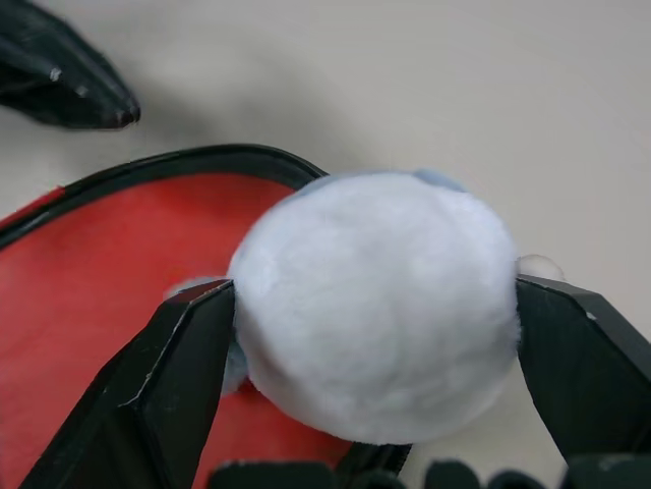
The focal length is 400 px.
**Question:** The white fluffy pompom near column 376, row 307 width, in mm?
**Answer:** 62 millimeters

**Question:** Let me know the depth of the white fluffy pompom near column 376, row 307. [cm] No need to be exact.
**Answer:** 8 centimeters

